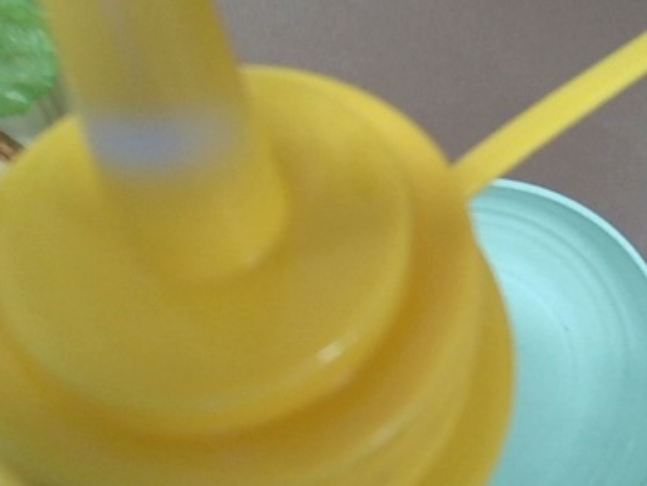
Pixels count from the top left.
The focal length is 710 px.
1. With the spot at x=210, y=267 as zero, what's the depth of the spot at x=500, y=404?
2.7 cm.
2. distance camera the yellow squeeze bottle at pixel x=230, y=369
7.0 cm.
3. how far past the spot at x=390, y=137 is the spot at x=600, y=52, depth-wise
21.4 cm.
